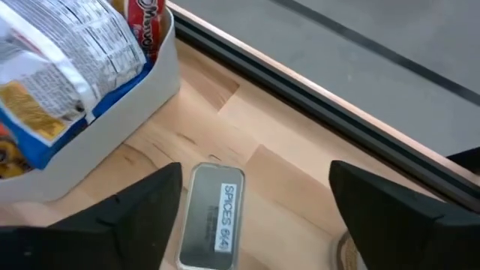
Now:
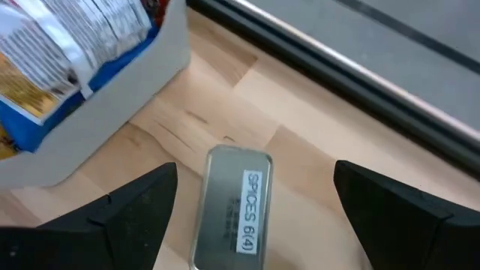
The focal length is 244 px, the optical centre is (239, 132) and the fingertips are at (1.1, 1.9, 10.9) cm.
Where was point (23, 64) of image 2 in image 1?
[41, 97]
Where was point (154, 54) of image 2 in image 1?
[149, 83]
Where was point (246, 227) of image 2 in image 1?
[223, 230]
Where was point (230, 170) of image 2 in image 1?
[210, 183]
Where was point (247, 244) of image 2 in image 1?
[223, 244]
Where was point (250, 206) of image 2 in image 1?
[226, 212]
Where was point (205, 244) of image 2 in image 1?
[188, 244]
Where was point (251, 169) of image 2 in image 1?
[227, 182]
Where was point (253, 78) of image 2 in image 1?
[236, 102]
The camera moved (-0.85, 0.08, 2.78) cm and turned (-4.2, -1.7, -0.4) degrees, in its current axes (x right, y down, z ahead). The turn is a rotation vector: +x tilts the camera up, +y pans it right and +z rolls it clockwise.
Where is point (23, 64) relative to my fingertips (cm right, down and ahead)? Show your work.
Match in image 1: (41, 97)
Lens distortion: small
Without the rotation = (41, 97) rotated by (4.2, 1.7, 0.4) degrees = (51, 78)
Parallax in x = 51 − 23 = 28 px
Pixels from centre = 51 − 239 = -188 px
Depth = (focal length × move right − pixels from centre × move ahead) ÷ parallax = (244 × (-0.85) − (-188) × 2.78) ÷ 28 = (-207.4 − (-522.64)) ÷ 28 = 315.24 ÷ 28 = 11.3 cm
Right of the camera = (x − centre x) × depth ÷ focal length = (23 − 239) × 11.3 ÷ 244 = -10.0 cm
Down from the camera = (y − centre y) × depth ÷ focal length = (64 − 132) × 11.3 ÷ 244 = -3.1 cm
From the fingertips = (right, down, depth) − fingertips = (-10.0, -3.1, 11.3) − (1.1, 1.9, 10.9) = (-11.1, -5.0, 0.4) cm
Between the fingers? no
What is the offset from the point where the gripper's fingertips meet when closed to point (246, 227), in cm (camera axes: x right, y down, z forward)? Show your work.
Match in image 1: (223, 230)
Lens distortion: small
Without the rotation = (223, 230) rotated by (4.2, 1.7, 0.4) degrees = (230, 210)
Parallax in y = 210 − 227 = -17 px
Pixels from centre = 210 − 132 = 78 px
Depth = (focal length × move down − pixels from centre × move ahead) ÷ parallax = (244 × 0.08 − 78 × 2.78) ÷ (-17) = (19.52 − 216.84) ÷ (-17) = -197.32 ÷ (-17) = 11.6 cm
Right of the camera = (x − centre x) × depth ÷ focal length = (246 − 239) × 11.6 ÷ 244 = 0.3 cm
Down from the camera = (y − centre y) × depth ÷ focal length = (227 − 132) × 11.6 ÷ 244 = 4.5 cm
From the fingertips = (right, down, depth) − fingertips = (0.3, 4.5, 11.6) − (1.1, 1.9, 10.9) = (-0.8, 2.6, 0.7) cm
Between the fingers? no
